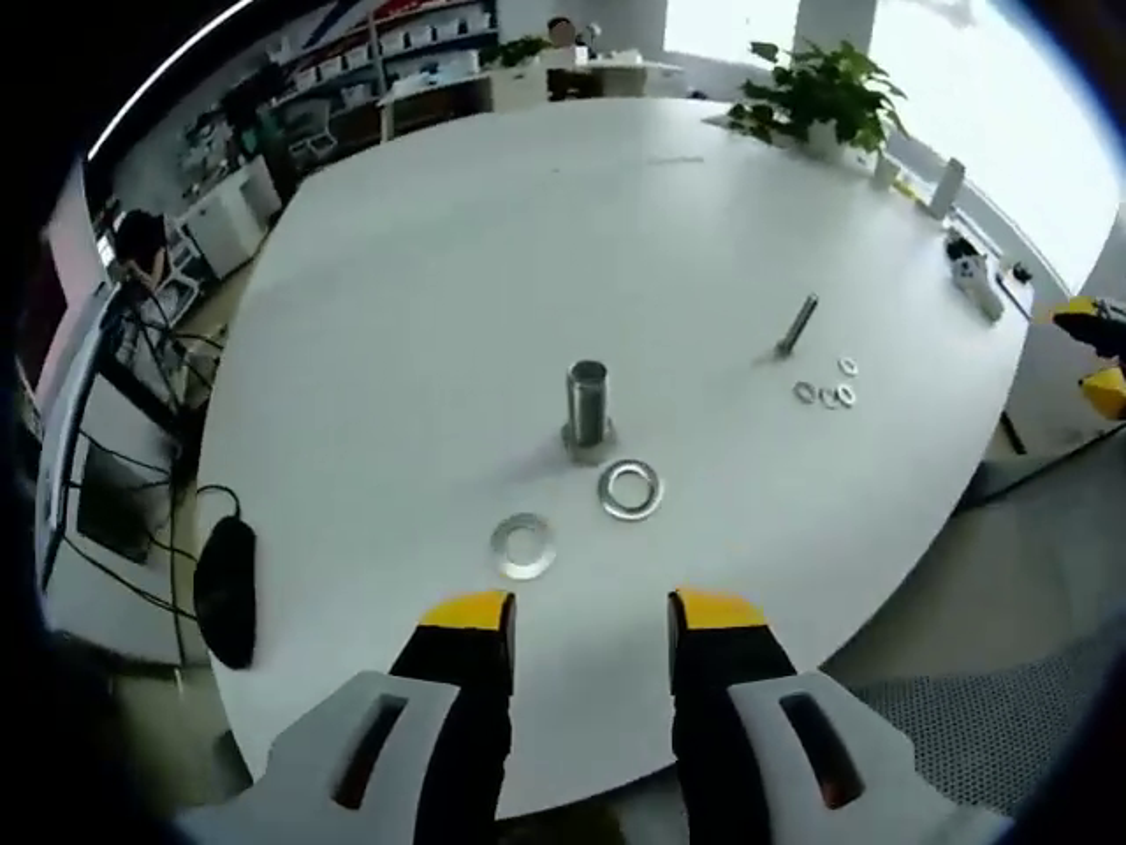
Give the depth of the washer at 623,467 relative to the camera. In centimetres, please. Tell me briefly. The washer at 623,467 appears at a camera distance of 21.1 cm.
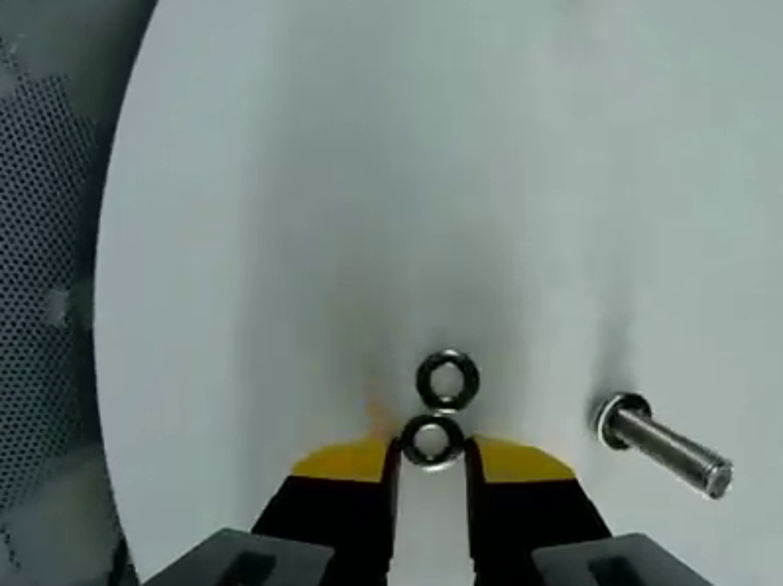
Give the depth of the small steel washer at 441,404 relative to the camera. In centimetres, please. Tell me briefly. The small steel washer at 441,404 appears at a camera distance of 12.0 cm.
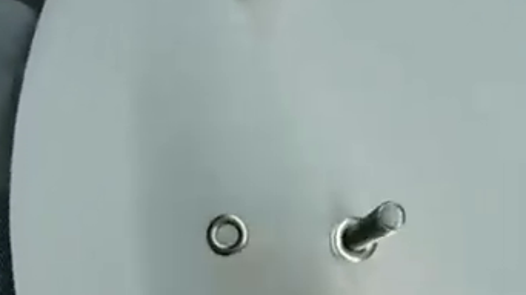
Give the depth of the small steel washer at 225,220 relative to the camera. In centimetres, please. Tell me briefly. The small steel washer at 225,220 appears at a camera distance of 15.0 cm.
